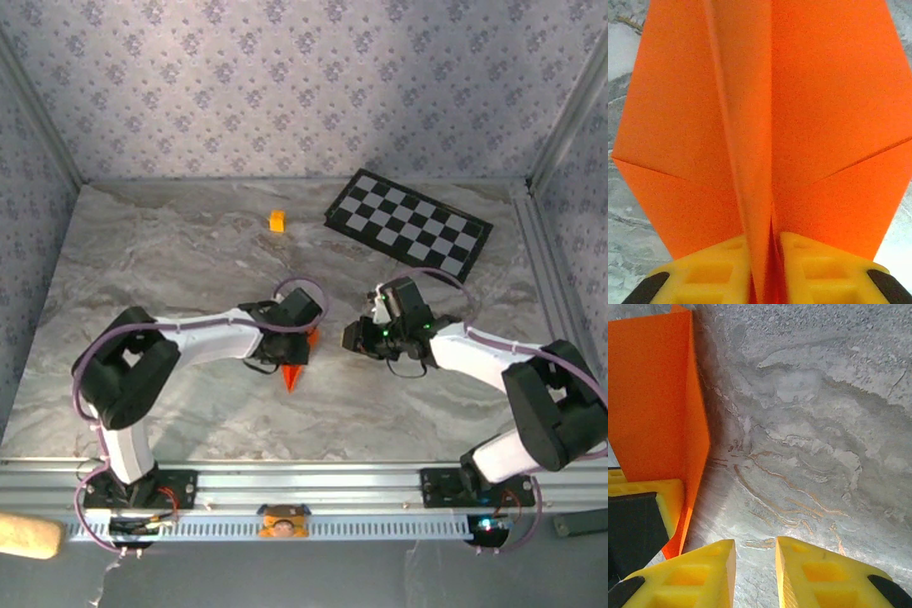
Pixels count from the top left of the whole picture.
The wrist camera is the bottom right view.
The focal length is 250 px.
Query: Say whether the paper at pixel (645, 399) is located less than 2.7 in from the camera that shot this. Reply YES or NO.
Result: NO
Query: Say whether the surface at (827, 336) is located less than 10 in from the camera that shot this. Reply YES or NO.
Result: YES
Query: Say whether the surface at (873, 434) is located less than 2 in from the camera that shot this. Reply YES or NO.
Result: NO
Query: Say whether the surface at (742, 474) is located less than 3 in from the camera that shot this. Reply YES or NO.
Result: NO
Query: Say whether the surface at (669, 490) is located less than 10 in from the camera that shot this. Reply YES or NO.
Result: YES
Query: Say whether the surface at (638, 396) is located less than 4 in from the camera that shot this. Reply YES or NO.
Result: NO
